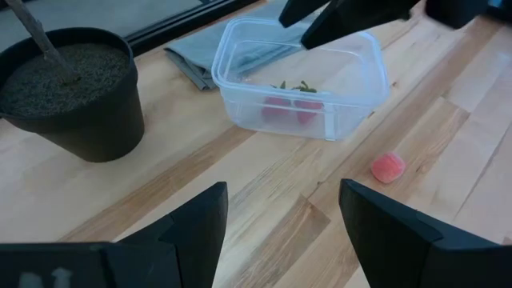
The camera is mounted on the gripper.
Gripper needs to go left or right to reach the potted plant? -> Left
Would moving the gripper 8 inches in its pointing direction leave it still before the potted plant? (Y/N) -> N
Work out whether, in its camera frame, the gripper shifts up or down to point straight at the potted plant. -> Up
